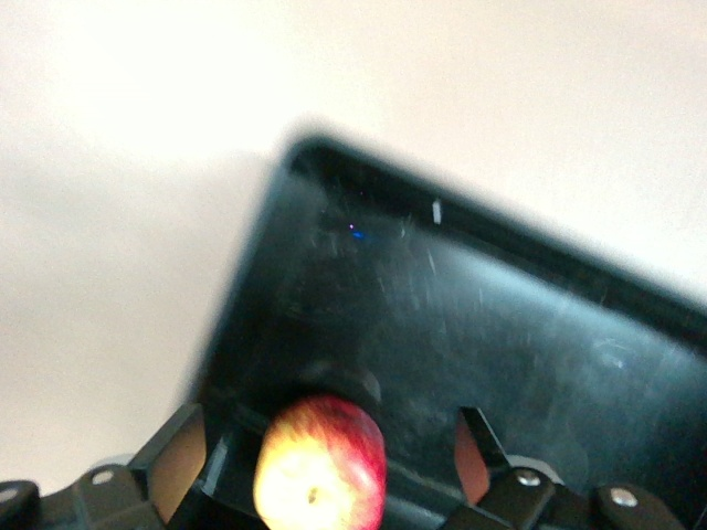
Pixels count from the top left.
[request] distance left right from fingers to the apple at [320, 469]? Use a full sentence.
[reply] To line the gripper up with the apple at [320, 469], it needs to move 0.007 m to the left.
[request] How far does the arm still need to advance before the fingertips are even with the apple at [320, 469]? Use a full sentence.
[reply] Along the gripper's pointing direction, the apple at [320, 469] lies ahead of the fingertips by 0.036 m.
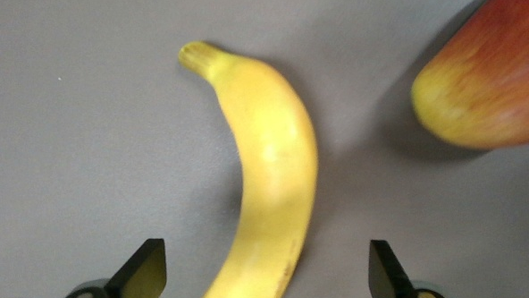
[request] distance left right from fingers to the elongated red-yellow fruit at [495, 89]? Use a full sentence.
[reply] To line the gripper up with the elongated red-yellow fruit at [495, 89], it needs to move 0.091 m to the right.
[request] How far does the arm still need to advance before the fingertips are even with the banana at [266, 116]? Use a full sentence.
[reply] Along the gripper's pointing direction, the banana at [266, 116] lies ahead of the fingertips by 0.007 m.
